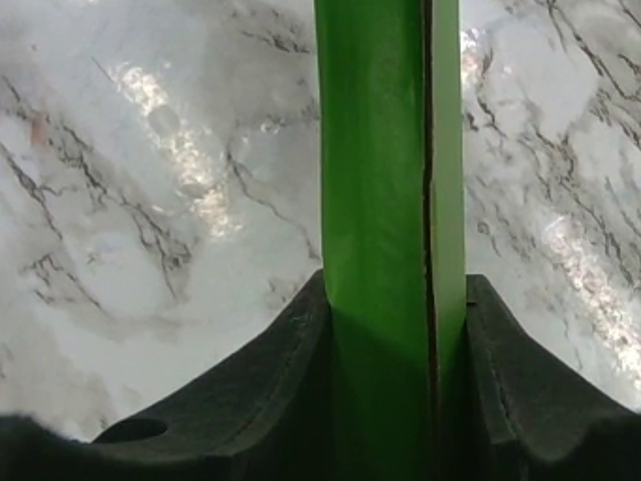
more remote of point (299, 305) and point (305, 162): point (305, 162)
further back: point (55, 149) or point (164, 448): point (55, 149)
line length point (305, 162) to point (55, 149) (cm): 8.9
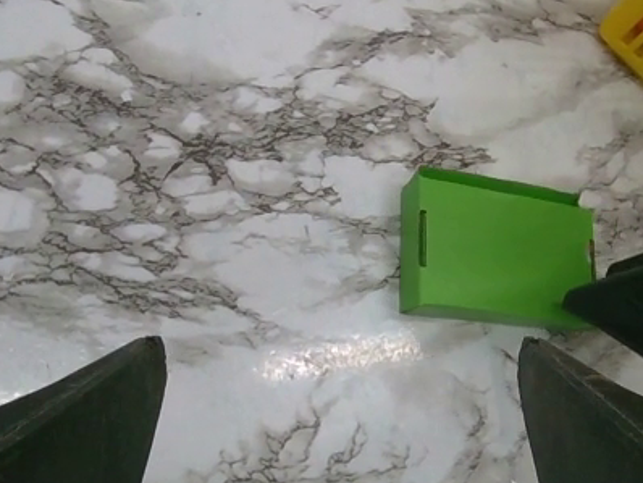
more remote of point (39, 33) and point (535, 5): point (535, 5)
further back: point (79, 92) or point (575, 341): point (575, 341)
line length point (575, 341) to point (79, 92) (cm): 33.8
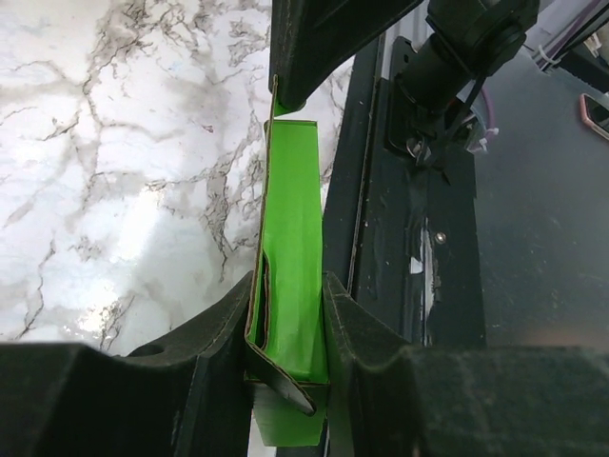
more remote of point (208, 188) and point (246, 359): point (208, 188)
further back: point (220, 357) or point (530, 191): point (530, 191)
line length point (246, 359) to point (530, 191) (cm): 45.1
